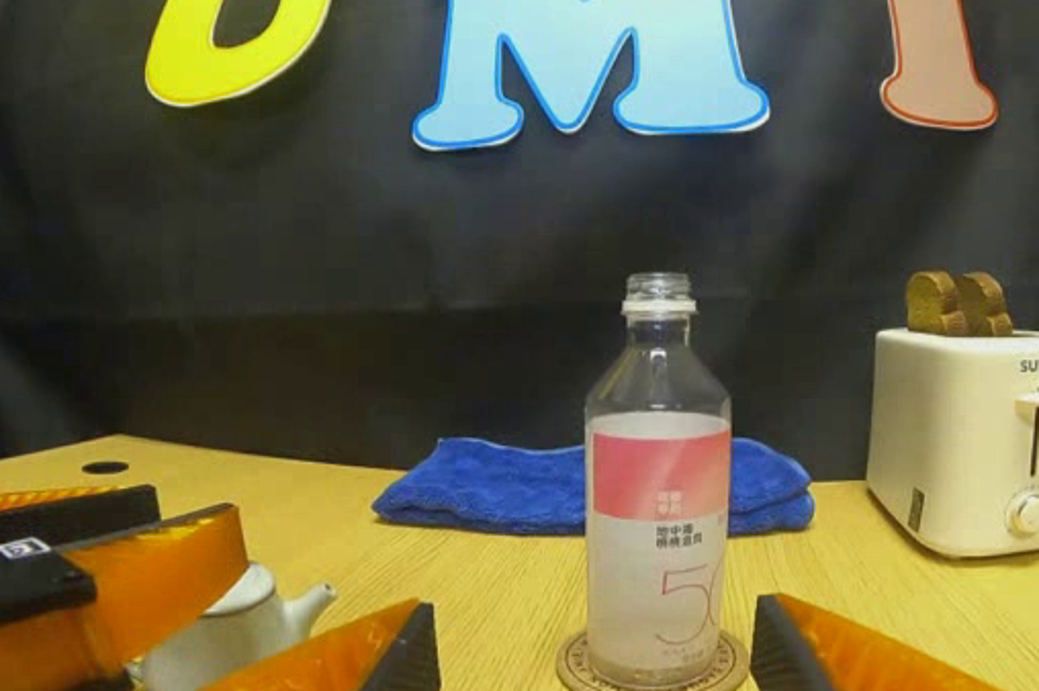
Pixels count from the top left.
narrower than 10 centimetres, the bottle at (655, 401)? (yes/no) yes
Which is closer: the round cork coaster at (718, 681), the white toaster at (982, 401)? the round cork coaster
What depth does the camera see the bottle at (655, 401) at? 24.7 centimetres
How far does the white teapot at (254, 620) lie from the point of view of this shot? 19.7 centimetres
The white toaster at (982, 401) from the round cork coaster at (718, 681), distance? 24.9 centimetres
